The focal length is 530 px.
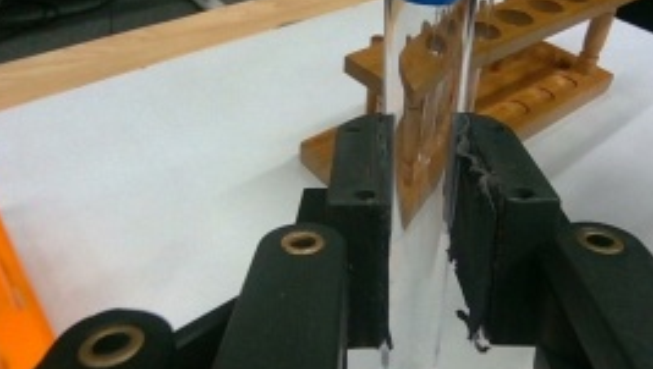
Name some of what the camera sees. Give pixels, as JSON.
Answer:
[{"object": "clear test tube", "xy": [424, 152]}]

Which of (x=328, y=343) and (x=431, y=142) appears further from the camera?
(x=431, y=142)

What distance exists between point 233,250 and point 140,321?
0.202 metres

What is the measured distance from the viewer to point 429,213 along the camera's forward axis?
0.278ft

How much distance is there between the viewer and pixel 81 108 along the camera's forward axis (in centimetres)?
34.4

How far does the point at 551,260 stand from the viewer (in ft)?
0.233

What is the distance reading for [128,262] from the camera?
0.257 metres

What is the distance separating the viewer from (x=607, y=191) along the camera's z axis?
30.2cm

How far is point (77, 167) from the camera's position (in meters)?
0.304

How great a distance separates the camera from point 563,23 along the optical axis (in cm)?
28.3

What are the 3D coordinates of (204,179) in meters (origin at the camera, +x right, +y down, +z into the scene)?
(-0.067, -0.003, 0.300)

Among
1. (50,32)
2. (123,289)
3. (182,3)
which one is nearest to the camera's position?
(123,289)

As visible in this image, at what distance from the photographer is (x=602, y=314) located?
0.187 ft

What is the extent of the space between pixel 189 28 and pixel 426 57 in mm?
442

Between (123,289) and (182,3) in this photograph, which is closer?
(123,289)

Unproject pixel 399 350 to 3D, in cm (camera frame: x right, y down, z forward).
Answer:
(1.4, 3.1, 10.1)

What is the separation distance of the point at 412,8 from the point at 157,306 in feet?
0.676

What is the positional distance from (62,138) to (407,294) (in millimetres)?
287
